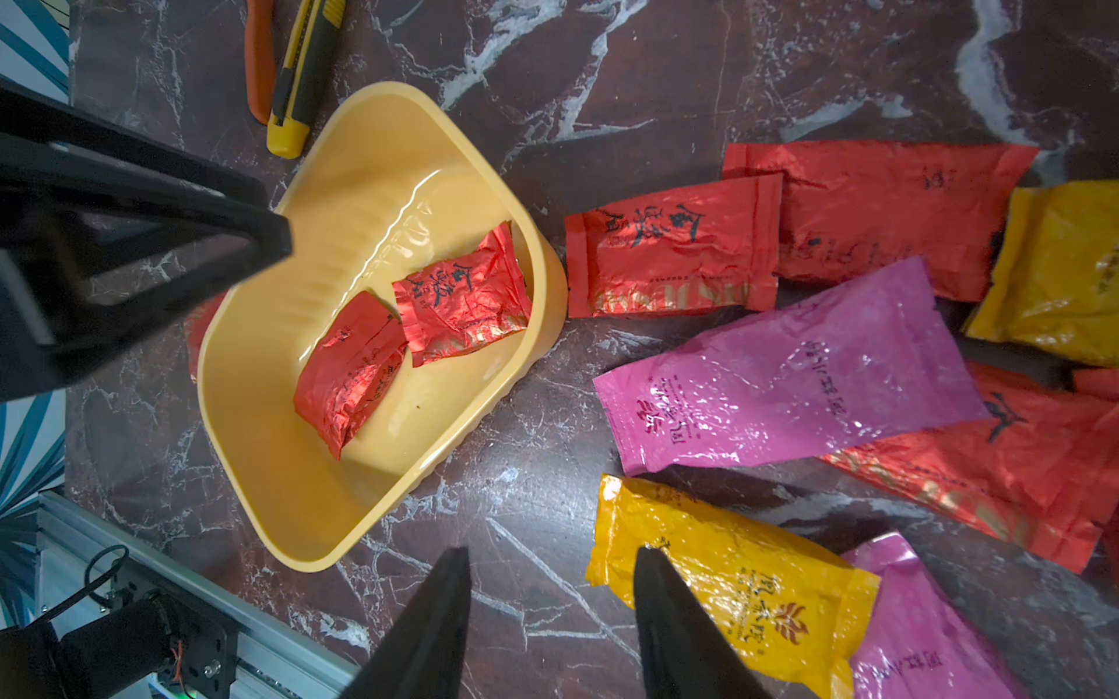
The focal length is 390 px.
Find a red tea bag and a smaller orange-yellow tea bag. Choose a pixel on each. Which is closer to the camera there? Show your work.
Red tea bag: at (678, 251), depth ≈ 18.2 cm
Smaller orange-yellow tea bag: at (787, 598), depth ≈ 16.2 cm
Compare the depths: 16.2 < 18.2
Closer to the camera: smaller orange-yellow tea bag
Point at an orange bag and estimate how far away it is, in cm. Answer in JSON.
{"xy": [880, 202], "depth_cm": 15.4}
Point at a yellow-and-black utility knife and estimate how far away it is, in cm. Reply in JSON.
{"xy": [301, 81], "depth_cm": 28.6}
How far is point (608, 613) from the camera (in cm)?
22.7
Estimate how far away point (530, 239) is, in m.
0.17
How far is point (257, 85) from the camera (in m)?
0.30
